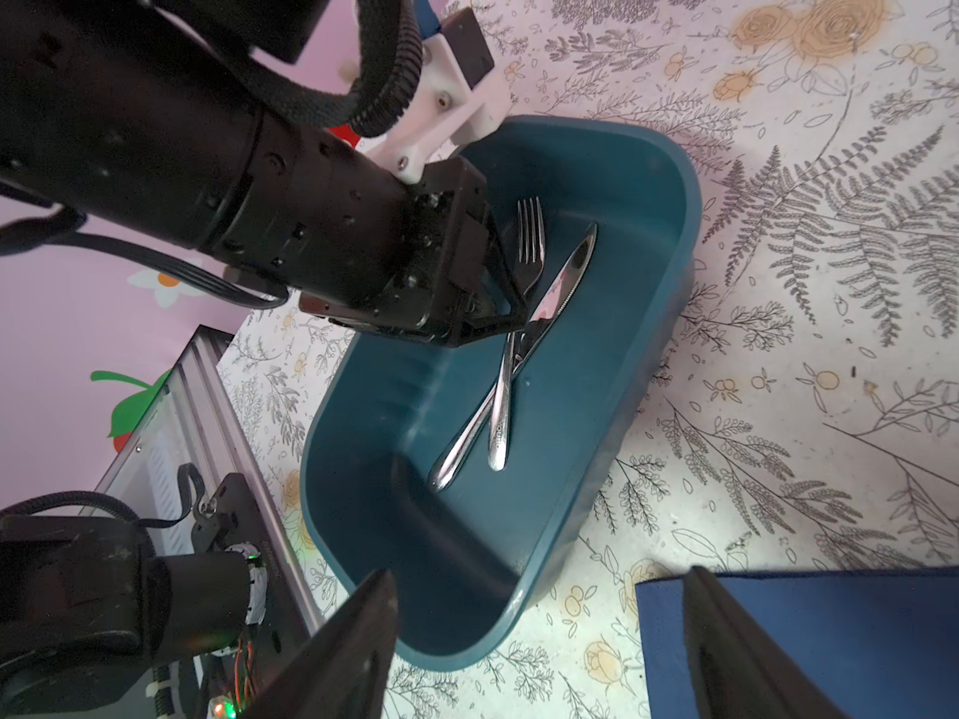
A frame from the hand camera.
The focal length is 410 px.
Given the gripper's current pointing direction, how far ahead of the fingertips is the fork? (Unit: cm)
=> approximately 22.6 cm
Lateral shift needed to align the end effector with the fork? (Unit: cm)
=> left by 0.2 cm
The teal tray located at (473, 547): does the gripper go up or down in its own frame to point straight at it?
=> down
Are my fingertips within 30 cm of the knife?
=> yes
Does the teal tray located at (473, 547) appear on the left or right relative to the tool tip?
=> left
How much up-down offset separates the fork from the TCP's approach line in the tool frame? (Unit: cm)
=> up by 3.8 cm
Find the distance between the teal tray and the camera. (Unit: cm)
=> approximately 24.2 cm
